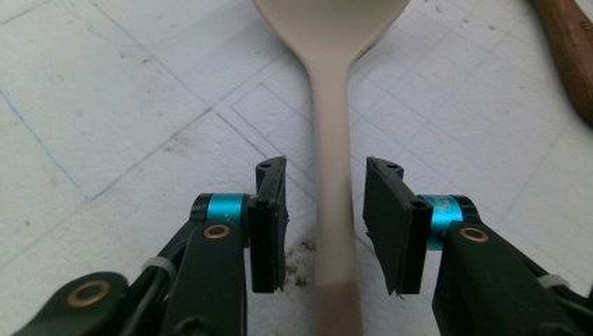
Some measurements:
Could you estimate how far the pale spoon near (330, 140) is from the camera (meters)?
About 0.112 m
Could you estimate how far the surface at (136, 31) is from the camera (meters)?
About 0.165 m
Could you estimate how far the surface at (343, 226) is from the camera (meters)?
About 0.096 m
